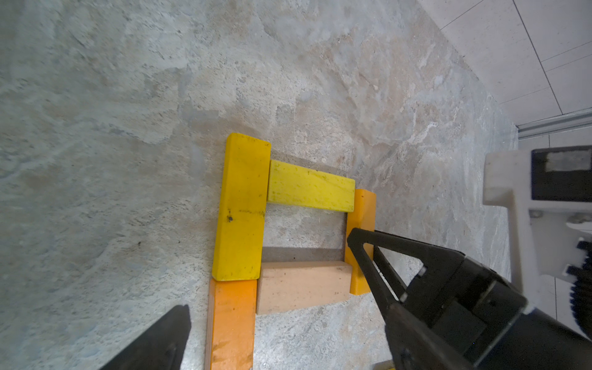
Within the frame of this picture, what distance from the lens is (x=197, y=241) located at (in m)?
0.132

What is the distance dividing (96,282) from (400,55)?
355 mm

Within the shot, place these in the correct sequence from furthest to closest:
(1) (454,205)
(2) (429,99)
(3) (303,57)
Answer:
(1) (454,205) → (2) (429,99) → (3) (303,57)

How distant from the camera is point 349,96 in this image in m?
0.210

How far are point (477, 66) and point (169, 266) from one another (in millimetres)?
601

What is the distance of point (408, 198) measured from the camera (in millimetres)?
260

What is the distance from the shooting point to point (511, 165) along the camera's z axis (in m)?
0.156

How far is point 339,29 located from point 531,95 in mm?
565

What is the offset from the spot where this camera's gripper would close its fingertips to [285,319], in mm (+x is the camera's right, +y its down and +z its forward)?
(-1, 42, 68)

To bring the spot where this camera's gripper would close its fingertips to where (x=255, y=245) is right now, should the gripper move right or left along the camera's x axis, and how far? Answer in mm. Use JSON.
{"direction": "left", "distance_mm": 21}

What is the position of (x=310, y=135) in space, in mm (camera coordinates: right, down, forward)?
(20, -49, 182)

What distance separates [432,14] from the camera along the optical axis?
0.312 m

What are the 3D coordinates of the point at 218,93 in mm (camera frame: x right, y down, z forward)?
(-47, -65, 142)

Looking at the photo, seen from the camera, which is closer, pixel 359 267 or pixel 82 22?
pixel 82 22

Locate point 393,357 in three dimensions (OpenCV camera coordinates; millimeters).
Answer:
(44, 63, 85)

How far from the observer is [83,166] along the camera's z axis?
0.105m

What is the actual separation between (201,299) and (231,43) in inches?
6.55

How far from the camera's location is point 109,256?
110mm

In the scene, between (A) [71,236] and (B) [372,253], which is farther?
(B) [372,253]

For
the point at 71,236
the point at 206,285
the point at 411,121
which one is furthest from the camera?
the point at 411,121

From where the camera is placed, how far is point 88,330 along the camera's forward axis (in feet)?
0.341

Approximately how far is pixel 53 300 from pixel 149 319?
0.044 m

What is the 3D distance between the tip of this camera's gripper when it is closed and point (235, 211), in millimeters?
64

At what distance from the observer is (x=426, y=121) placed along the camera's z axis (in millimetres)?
291

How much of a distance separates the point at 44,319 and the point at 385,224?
26.4 centimetres

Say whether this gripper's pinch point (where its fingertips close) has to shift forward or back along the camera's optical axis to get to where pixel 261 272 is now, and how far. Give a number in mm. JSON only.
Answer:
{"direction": "forward", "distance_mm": 44}

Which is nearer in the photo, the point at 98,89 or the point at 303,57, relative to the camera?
the point at 98,89
